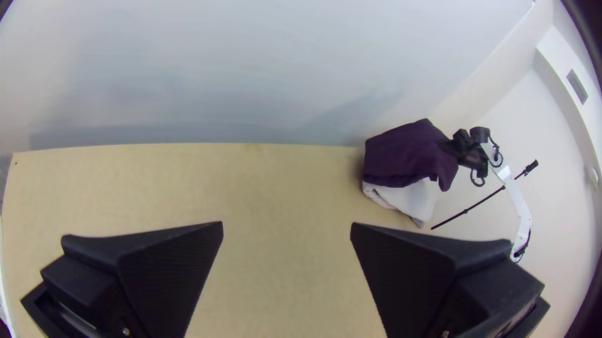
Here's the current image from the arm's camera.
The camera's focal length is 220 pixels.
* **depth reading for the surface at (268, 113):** 59.4 centimeters
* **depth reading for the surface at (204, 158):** 40.5 centimeters
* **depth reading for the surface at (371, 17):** 38.1 centimeters
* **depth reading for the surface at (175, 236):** 6.5 centimeters
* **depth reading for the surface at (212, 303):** 27.4 centimeters
